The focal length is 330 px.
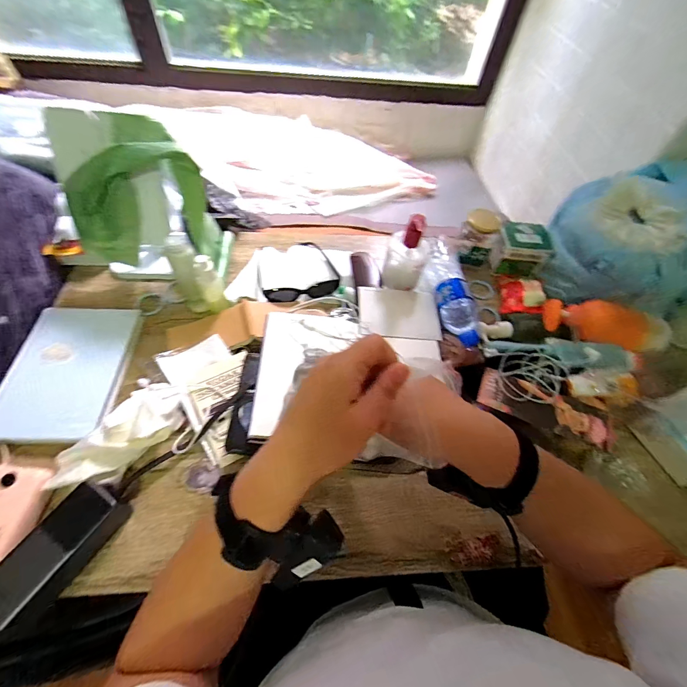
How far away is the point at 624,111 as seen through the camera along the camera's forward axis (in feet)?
2.220

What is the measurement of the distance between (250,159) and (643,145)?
904mm

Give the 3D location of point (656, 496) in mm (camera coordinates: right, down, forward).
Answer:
(435, 213, 461)

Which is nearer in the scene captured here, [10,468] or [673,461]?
[10,468]

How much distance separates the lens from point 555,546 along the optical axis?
328 millimetres

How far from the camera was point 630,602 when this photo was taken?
0.267 metres

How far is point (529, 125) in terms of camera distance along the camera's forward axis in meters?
0.949

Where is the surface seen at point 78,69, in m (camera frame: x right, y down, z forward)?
(-0.767, -0.795, 0.962)

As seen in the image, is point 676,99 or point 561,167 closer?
point 676,99

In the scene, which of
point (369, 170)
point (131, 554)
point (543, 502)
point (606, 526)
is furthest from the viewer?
point (369, 170)

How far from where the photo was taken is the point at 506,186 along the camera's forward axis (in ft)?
3.523

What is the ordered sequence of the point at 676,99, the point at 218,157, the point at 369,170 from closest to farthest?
the point at 676,99 < the point at 218,157 < the point at 369,170

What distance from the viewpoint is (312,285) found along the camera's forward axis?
59.9 cm

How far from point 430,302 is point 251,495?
45.6 cm

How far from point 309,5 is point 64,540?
8.820 ft

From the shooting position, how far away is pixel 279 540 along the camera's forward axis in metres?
0.256

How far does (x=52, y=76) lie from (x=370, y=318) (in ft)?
3.929

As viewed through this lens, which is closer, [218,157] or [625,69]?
[625,69]

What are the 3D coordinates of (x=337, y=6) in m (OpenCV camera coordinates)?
(-0.037, -2.006, 1.973)

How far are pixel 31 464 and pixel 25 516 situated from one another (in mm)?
59

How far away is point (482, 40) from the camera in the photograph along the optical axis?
1103mm

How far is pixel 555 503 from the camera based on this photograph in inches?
12.48

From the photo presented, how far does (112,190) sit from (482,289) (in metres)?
0.655
